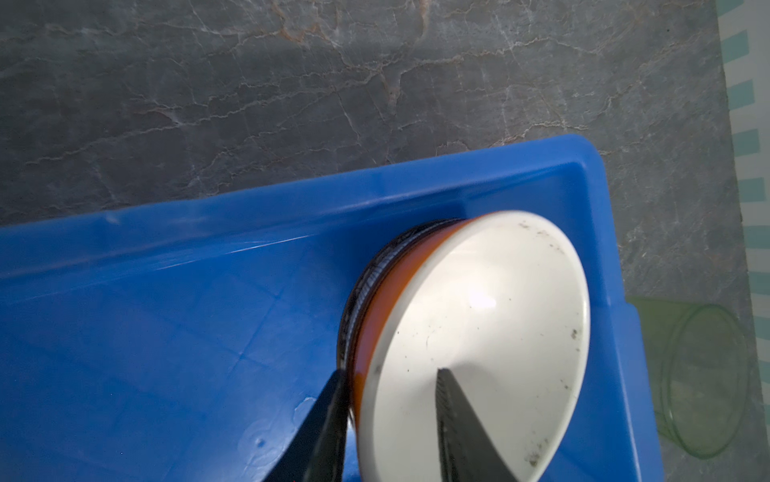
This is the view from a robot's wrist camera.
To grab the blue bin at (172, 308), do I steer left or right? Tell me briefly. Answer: My answer: left.
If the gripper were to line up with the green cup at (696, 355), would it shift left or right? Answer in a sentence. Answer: I'd say right.
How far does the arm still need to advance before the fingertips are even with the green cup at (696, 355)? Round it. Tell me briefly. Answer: 4 centimetres forward.
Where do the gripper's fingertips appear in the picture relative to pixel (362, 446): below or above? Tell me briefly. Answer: The gripper's fingertips appear above pixel (362, 446) in the picture.
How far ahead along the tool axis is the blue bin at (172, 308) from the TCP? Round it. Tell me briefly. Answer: About 5 centimetres, forward only.
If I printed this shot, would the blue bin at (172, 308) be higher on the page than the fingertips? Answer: Yes.
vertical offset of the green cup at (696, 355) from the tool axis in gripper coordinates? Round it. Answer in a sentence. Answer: You'd move 4 centimetres down.
